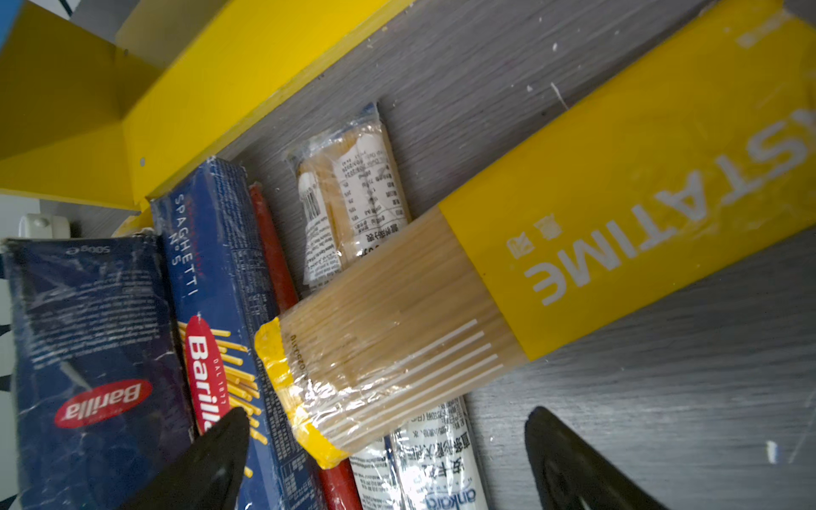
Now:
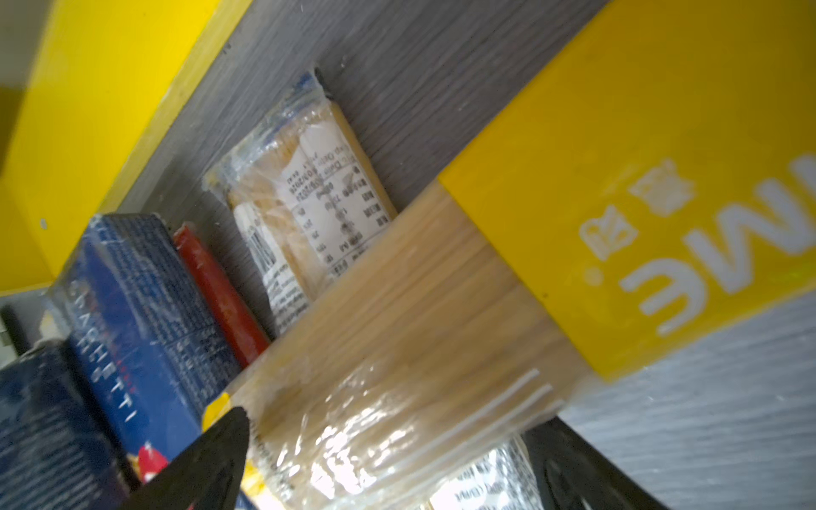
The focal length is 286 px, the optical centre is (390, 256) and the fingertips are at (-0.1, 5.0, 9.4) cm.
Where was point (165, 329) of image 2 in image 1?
[234, 239]
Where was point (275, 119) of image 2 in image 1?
[345, 125]
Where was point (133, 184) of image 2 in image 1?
[224, 147]
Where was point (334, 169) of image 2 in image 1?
[373, 163]
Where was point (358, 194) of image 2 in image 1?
[385, 181]
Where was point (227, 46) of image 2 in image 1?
[321, 75]
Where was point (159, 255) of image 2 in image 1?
[241, 193]
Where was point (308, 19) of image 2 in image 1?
[379, 73]
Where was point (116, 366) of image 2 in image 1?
[193, 256]
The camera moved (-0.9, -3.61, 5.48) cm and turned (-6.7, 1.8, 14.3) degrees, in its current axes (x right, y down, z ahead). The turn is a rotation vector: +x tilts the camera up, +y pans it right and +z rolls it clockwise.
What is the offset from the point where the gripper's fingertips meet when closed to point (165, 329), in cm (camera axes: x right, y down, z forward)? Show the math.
Same point in image 1: (234, 239)
Lens distortion: small, but non-square pixels can throw off triangulation
Depth by eye ≈ 12.8 cm
Right of the camera ≈ -10.1 cm
Down from the camera ≈ 3.0 cm
From the fingertips = (right, down, depth) − fingertips = (-10.1, 3.0, 12.8) − (-0.1, 5.0, 9.4) = (-10.0, -2.0, 3.4) cm
Between the fingers? no
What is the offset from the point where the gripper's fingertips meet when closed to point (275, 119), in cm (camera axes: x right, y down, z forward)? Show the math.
Same point in image 1: (345, 125)
Lens distortion: small, but non-square pixels can throw off triangulation
Depth by eye ≈ 11.3 cm
Right of the camera ≈ -4.5 cm
Down from the camera ≈ -5.1 cm
From the fingertips = (right, down, depth) − fingertips = (-4.5, -5.1, 11.3) − (-0.1, 5.0, 9.4) = (-4.4, -10.1, 1.9) cm
Between the fingers? no
